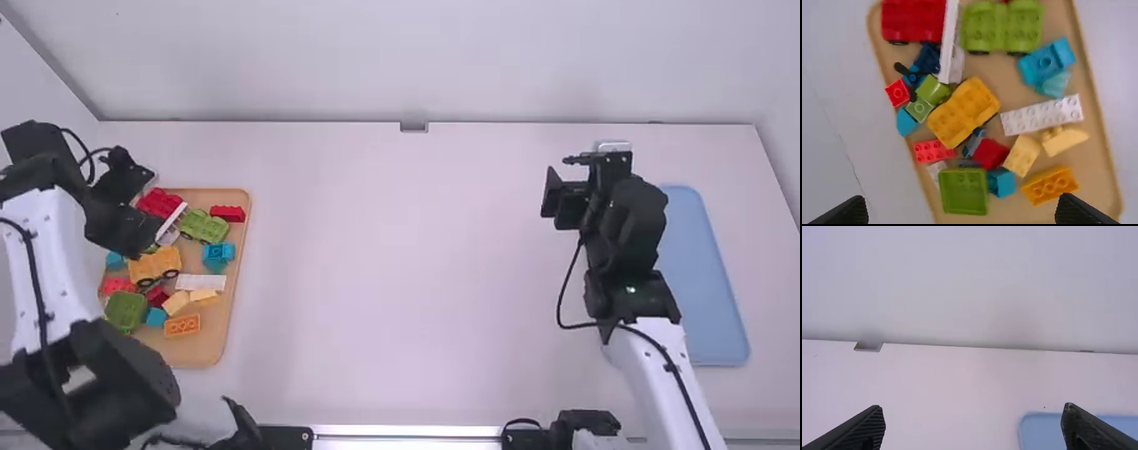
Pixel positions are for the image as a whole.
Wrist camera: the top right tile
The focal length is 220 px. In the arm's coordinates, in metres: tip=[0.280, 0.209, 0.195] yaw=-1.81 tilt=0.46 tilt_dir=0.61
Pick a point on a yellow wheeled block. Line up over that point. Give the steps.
Yellow wheeled block: pixel (965, 110)
Going straight down, the gripper lands at: (1019, 128)
Error right in the image ≈ -0.070 m
Error up in the image ≈ 0.024 m
Image right, in the arm's axes = (cos(yaw), sin(yaw)) = (cos(-1.81), sin(-1.81)) = (-0.237, -0.972)
Image up, in the arm's axes = (-sin(yaw), cos(yaw)) = (0.972, -0.237)
Move = error right × image right + error up × image up = -0.070 × (-0.237, -0.972) + 0.024 × (0.972, -0.237) = (0.040, 0.062) m
Target = tip + move = (0.280, 0.209) + (0.040, 0.062) = (0.320, 0.271) m
Distance to move = √(0.040² + 0.062²) = 0.074 m
Lined up before the move (within 0.02 m)? 0.074 ≥ 0.02, so no
